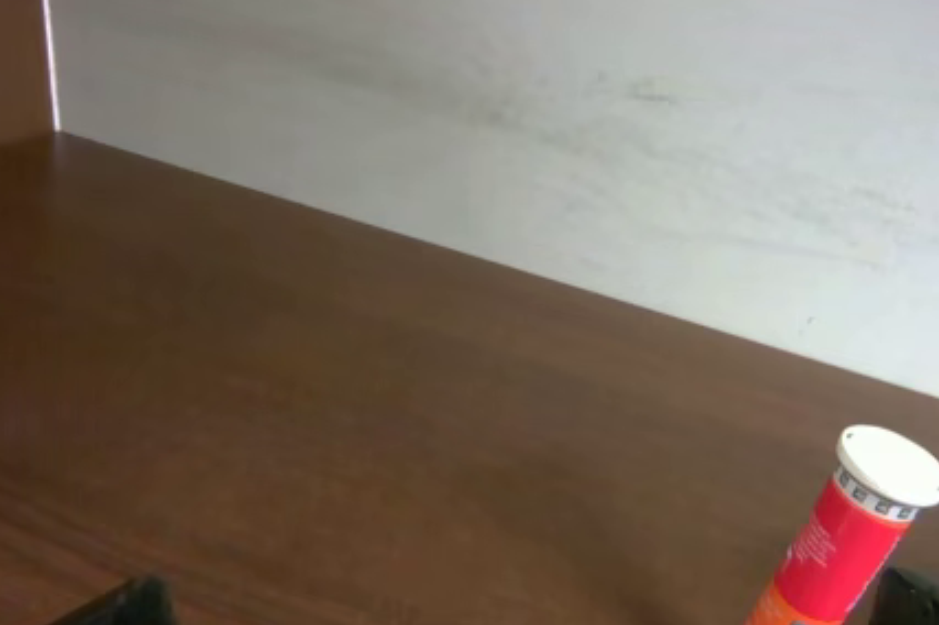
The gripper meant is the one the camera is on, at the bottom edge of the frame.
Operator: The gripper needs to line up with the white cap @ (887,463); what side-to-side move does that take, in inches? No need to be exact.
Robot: The lateral move that lines the hand up with the white cap @ (887,463) is 4 inches to the right.
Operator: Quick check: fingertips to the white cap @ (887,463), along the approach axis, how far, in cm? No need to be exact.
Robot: The forward distance from the fingertips along the approach axis to the white cap @ (887,463) is 11 centimeters.
